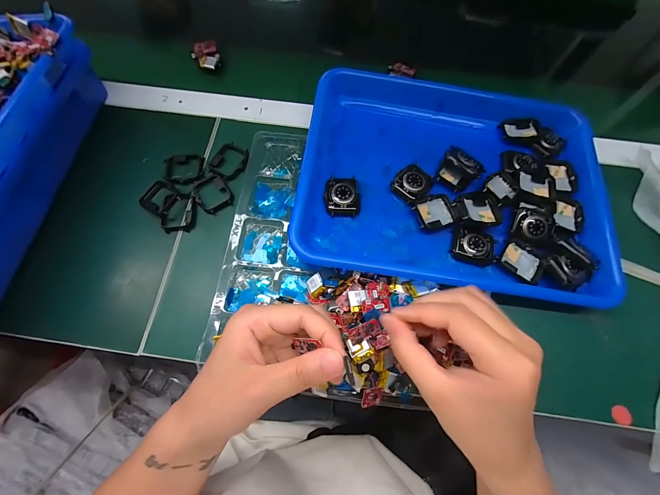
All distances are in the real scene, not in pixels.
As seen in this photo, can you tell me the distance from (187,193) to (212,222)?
0.047 meters

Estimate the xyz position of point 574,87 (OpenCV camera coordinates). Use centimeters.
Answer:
(109.9, -71.9, 129.4)

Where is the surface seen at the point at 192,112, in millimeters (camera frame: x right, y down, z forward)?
(-181, -179, 380)

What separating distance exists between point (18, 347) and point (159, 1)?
4.259 feet

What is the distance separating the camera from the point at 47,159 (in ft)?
1.039

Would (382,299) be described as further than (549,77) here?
No

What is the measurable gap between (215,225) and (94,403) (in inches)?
23.22

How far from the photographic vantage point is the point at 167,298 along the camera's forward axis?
0.977 feet

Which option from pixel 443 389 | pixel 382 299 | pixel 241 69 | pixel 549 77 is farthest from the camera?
pixel 549 77

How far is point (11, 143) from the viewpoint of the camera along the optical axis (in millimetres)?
270

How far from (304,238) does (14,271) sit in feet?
1.041

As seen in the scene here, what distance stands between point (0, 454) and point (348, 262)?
0.704 m

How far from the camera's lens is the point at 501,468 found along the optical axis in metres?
0.177

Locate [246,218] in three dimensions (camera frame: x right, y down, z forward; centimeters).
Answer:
(-9.2, -3.2, 31.7)

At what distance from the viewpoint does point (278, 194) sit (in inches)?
13.16

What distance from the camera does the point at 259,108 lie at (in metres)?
0.385

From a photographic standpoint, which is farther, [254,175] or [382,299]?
[254,175]

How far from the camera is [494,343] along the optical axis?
16.0 cm

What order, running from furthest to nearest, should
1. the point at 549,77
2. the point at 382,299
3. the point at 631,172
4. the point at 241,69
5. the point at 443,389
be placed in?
the point at 549,77 > the point at 241,69 > the point at 631,172 > the point at 382,299 > the point at 443,389

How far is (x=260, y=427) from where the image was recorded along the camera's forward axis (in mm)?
376

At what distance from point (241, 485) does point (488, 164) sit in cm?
40.3

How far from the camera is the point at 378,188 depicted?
31.3 centimetres

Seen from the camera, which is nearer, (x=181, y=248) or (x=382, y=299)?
(x=382, y=299)
